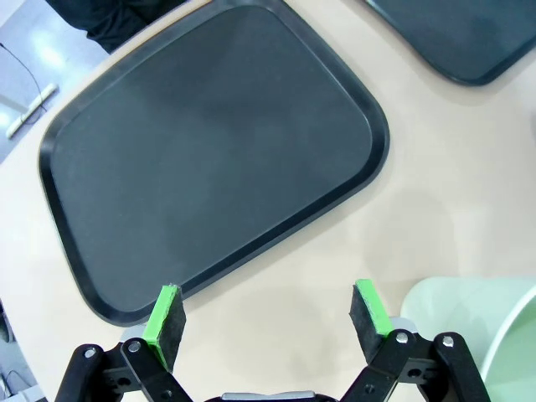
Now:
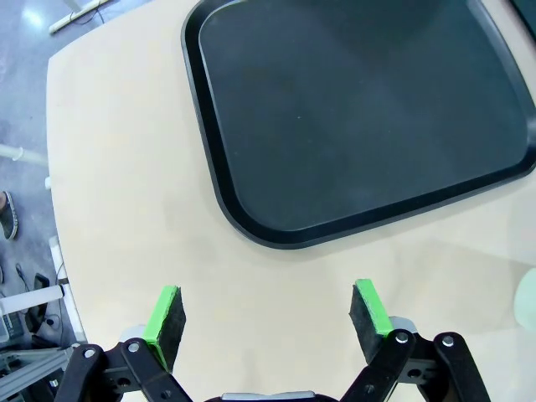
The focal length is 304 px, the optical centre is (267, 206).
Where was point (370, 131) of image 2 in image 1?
[173, 204]
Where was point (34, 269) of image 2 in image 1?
hidden
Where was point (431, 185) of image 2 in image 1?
[241, 235]
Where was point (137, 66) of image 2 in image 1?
[23, 198]
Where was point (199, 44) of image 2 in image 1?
[51, 171]
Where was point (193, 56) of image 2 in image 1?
[47, 183]
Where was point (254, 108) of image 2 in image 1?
[90, 214]
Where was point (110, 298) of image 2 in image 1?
[51, 374]
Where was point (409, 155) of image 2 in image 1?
[212, 214]
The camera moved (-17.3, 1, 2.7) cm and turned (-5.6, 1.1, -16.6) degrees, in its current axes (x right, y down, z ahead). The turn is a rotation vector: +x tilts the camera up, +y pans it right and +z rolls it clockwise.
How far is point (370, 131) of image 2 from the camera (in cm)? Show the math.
Same point in image 1: (173, 204)
Lens distortion: too large to triangulate
Depth ≈ 24.4 cm
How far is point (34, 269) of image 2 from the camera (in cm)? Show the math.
Same point in image 1: hidden, so can't triangulate
Depth ≈ 119.5 cm
